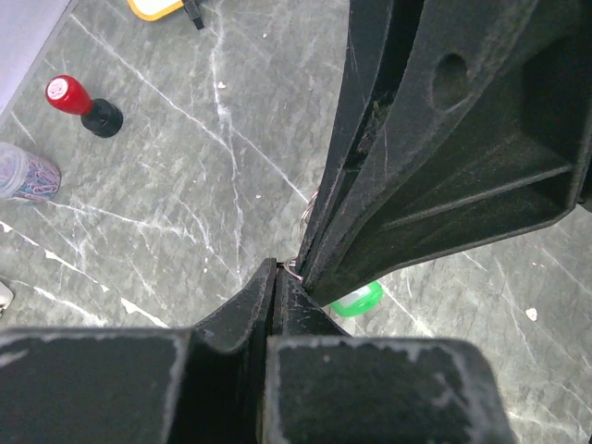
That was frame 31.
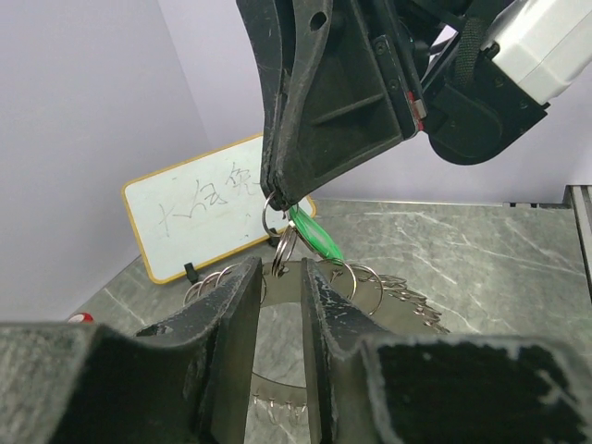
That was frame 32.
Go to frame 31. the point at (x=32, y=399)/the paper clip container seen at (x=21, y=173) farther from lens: paper clip container seen at (x=21, y=173)
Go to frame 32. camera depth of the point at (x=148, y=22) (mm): 699
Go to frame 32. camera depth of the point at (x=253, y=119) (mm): 773
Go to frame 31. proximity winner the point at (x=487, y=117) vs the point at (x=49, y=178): point at (x=487, y=117)
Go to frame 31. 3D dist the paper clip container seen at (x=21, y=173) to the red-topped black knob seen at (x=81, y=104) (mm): 99
